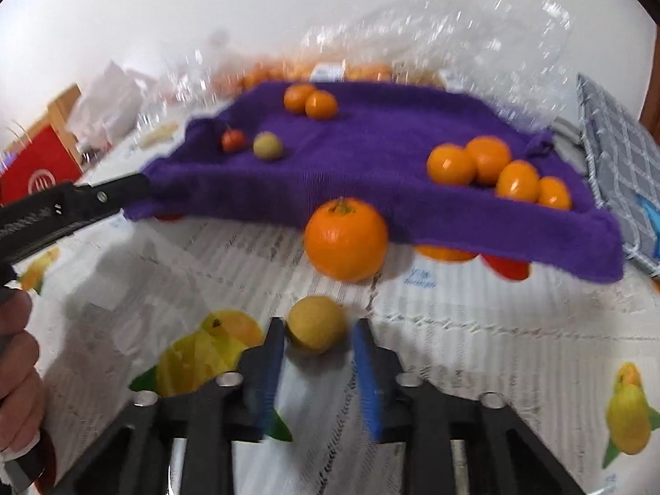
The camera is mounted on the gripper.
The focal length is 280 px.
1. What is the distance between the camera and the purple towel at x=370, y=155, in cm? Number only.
22.1
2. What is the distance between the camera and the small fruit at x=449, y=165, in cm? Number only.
16.9
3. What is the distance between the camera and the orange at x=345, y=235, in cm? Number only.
13.1
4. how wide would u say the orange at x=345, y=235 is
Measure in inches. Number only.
1.6
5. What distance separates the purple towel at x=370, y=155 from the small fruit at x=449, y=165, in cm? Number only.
7.2
